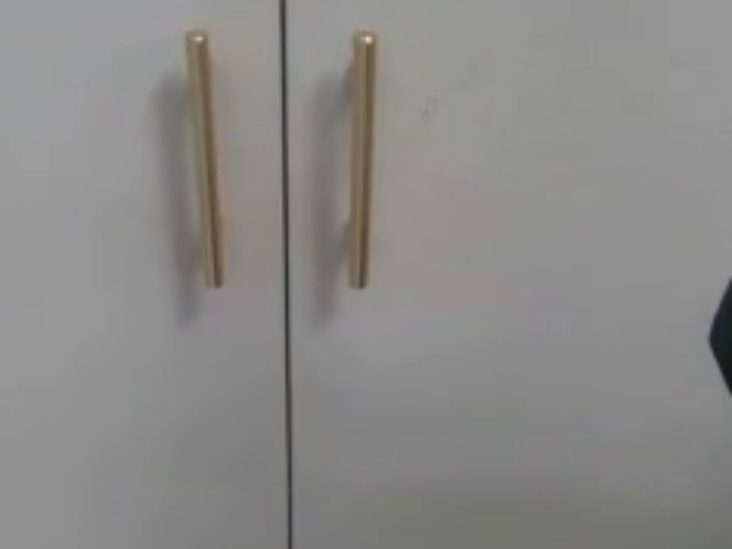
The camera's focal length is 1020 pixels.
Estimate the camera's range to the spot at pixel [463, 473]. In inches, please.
About 27.8 inches.
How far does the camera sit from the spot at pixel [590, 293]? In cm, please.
About 61.8 centimetres.
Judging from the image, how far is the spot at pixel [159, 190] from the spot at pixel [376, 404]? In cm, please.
About 20.7 centimetres.
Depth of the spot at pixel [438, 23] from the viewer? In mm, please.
About 516 millimetres.
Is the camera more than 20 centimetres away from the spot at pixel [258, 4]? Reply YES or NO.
YES.
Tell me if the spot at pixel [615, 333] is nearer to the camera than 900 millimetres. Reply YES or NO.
YES.
